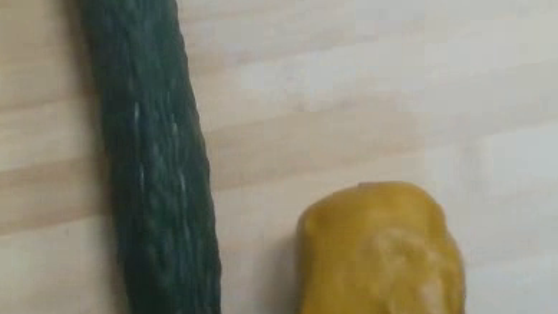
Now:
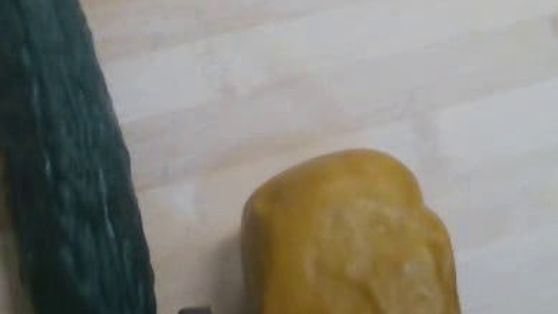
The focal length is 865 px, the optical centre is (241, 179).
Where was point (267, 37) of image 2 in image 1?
[340, 60]
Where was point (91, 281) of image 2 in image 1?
[169, 272]
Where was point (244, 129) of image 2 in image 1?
[311, 142]
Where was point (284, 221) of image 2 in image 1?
[326, 241]
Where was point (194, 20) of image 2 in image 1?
[278, 40]
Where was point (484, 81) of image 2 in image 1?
[532, 112]
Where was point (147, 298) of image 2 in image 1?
[213, 288]
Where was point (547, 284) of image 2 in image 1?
out of view
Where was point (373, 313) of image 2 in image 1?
out of view
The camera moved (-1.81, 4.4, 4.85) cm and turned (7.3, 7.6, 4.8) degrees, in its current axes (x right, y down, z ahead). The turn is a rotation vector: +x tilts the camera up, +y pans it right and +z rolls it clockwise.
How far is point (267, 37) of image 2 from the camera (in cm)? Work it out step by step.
Same point in image 1: (340, 60)
Lens distortion: small
Corrected for the turn = (340, 60) rotated by (-7.3, -7.6, -4.8) degrees = (219, 168)
Parallax in y = 168 - 37 = 131 px
Pixels from centre = 168 - 179 = -11 px
Depth = (focal length * move down - pixels from centre * move ahead) / parallax = (865 * 4.4 - (-11) * 4.85) / 131 = (3806 - (-53.35)) / 131 = 3859.35 / 131 = 29.5 cm
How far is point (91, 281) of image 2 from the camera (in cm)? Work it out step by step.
Same point in image 1: (169, 272)
Lens distortion: small
Corrected for the turn = (169, 272) rotated by (-7.3, -7.6, -4.8) degrees = (62, 400)
Parallax in y = 400 - 281 = 119 px
Pixels from centre = 400 - 179 = 221 px
Depth = (focal length * move down - pixels from centre * move ahead) / parallax = (865 * 4.4 - 221 * 4.85) / 119 = (3806 - 1071.85) / 119 = 2734.15 / 119 = 23.0 cm
